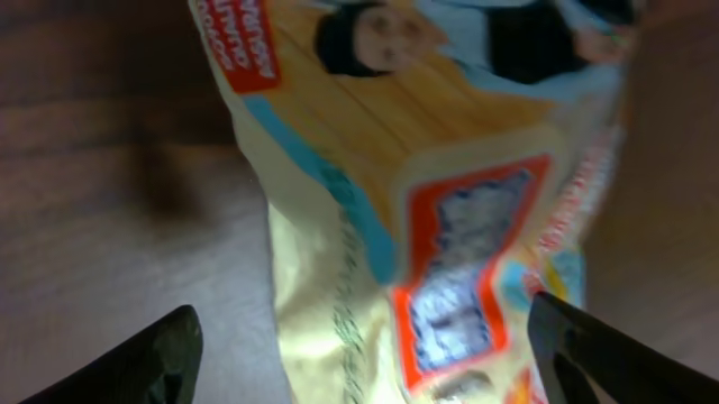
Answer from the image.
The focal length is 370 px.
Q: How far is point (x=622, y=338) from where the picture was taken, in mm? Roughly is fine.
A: The depth is 68 mm.
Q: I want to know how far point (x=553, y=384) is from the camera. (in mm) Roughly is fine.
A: Depth: 85 mm.
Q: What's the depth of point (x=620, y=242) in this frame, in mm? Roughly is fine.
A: That's 175 mm.
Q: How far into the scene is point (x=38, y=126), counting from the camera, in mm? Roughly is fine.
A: It's about 104 mm away.
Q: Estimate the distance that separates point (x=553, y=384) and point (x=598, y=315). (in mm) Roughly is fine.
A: Approximately 125 mm.
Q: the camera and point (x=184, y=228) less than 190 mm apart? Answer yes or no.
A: yes
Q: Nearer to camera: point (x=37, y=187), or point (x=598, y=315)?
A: Point (x=37, y=187), it seems.
